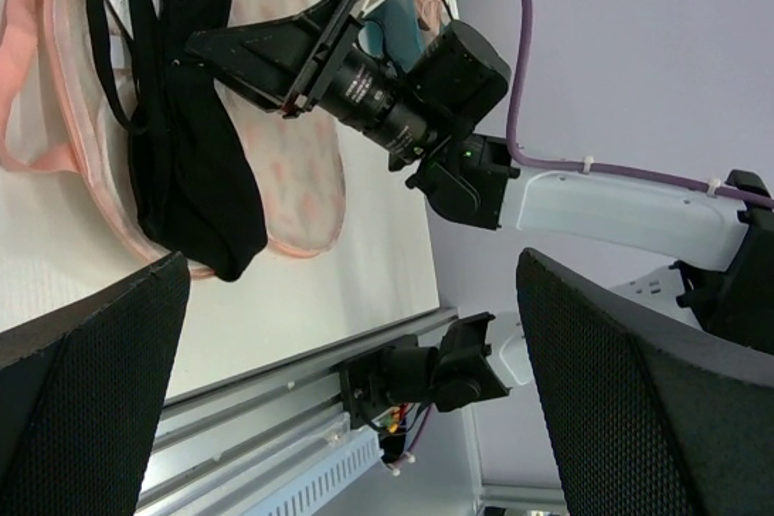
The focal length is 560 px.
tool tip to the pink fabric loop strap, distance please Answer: 0.277 m
